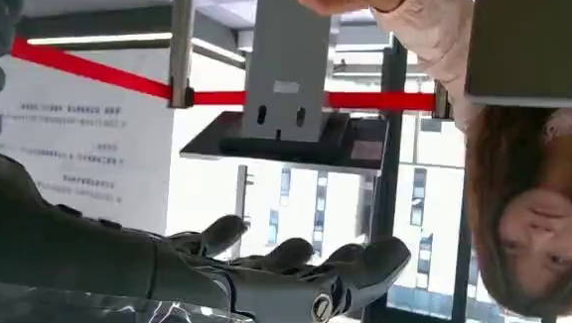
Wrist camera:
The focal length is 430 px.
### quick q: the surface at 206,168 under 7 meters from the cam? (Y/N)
Y.

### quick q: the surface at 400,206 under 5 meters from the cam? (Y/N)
Y.

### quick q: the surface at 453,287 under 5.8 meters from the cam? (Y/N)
Y.

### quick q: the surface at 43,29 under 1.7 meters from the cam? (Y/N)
N.

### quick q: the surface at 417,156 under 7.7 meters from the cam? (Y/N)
Y.

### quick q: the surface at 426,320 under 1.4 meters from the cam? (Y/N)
N.

